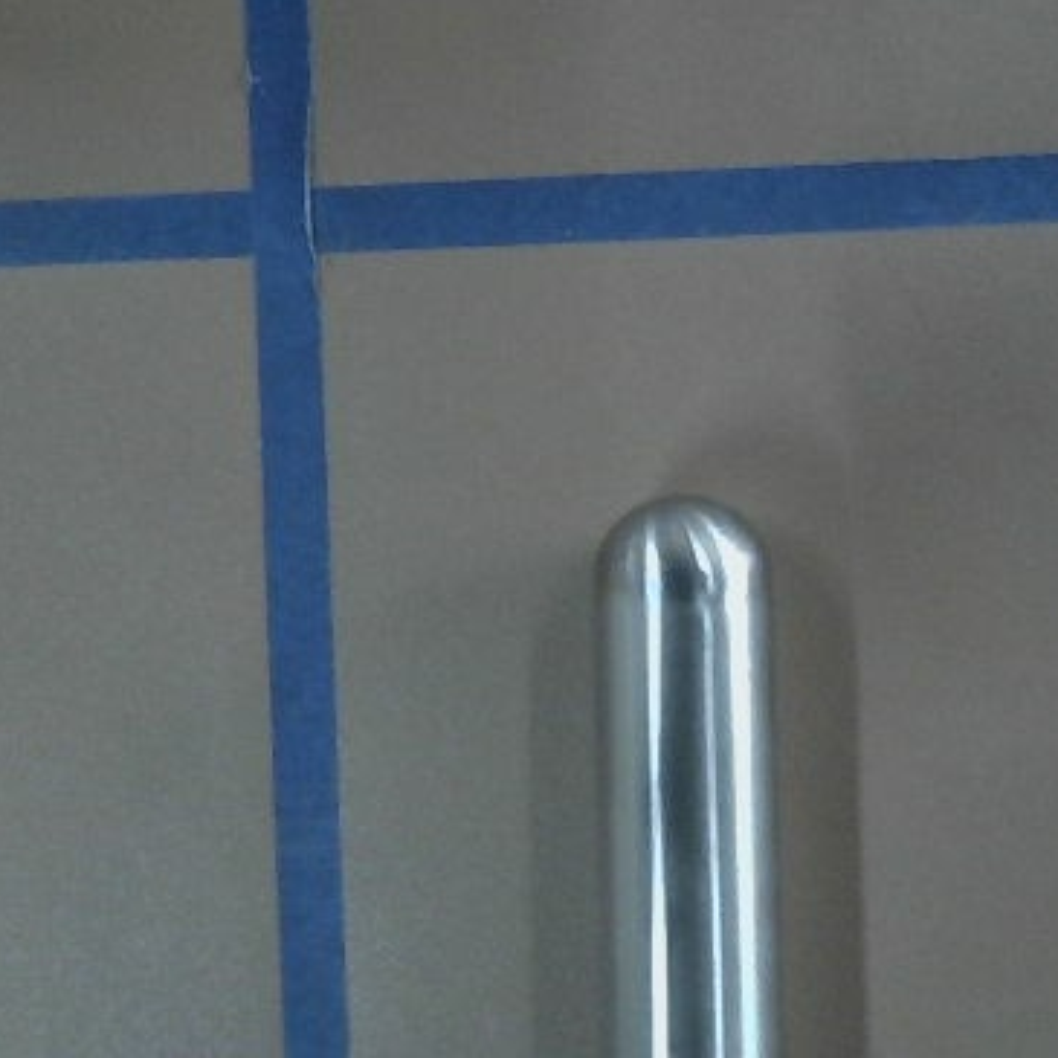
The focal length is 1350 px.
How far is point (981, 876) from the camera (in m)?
0.192
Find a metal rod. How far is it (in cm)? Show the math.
Pixel: (682, 595)
Edge pixels: (611, 782), (773, 776)
Apparent size = sqrt((773 - 611)^2 + (782 - 776)^2) = 162 px
Real size ≈ 2.2 cm
Distance = focal length * real size / apparent size = 1350 * 2.2 / 162 = 18.3 cm
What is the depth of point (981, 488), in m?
0.192
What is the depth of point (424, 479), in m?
0.198
